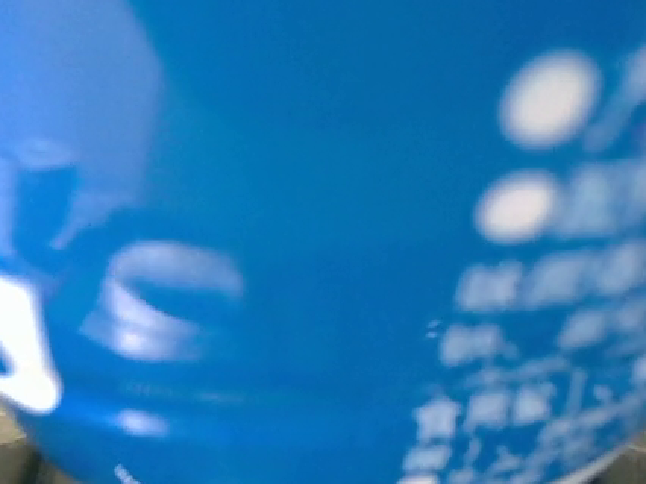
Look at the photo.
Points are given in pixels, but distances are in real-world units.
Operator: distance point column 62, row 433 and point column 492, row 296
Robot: 4.7 centimetres
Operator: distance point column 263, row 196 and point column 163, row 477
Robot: 3.5 centimetres
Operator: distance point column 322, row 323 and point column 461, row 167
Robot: 1.7 centimetres
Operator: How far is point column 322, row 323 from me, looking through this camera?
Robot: 5.0 centimetres
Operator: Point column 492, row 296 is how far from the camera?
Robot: 5.1 centimetres
